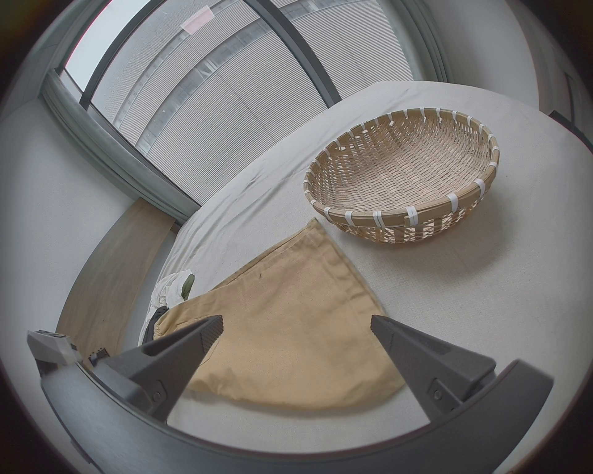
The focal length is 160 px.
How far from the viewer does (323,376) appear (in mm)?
141

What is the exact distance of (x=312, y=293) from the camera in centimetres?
21.5

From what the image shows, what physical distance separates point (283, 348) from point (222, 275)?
27.1 cm

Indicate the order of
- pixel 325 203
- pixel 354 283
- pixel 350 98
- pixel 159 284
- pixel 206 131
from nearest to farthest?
pixel 354 283 < pixel 325 203 < pixel 159 284 < pixel 350 98 < pixel 206 131

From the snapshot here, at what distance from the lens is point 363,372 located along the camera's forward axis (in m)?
0.124

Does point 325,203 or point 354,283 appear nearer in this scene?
point 354,283

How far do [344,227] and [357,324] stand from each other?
4.39 inches

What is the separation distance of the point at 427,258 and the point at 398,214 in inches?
3.22

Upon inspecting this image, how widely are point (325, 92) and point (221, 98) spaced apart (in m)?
0.703

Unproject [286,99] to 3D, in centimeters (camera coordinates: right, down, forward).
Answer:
(-6.5, -96.4, 90.3)

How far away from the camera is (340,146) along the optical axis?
28.3 cm

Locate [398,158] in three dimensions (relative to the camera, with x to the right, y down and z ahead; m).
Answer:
(0.193, -0.148, 0.251)

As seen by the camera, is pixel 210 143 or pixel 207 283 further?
pixel 210 143

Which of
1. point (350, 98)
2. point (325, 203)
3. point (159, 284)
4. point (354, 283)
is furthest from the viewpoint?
point (350, 98)

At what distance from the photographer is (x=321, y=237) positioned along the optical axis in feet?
0.866

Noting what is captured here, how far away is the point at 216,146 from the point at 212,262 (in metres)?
1.003

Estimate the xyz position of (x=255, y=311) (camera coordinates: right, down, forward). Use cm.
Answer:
(-6.8, 12.4, 25.0)

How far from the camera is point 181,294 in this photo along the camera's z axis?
0.455 meters

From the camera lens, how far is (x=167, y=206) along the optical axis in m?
1.110

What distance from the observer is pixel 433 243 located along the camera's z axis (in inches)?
5.83

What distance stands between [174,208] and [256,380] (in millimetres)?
1446

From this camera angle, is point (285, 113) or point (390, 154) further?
point (285, 113)

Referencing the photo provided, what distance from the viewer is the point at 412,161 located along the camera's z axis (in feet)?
0.751
